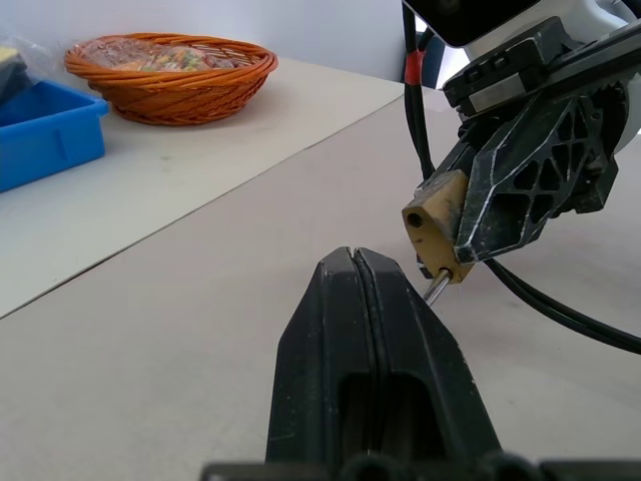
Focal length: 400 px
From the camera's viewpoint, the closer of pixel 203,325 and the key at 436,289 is the key at 436,289.
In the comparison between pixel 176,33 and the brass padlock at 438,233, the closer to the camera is the brass padlock at 438,233.
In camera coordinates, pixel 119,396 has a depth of 20.3 cm.
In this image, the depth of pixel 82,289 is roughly 26.5 cm.
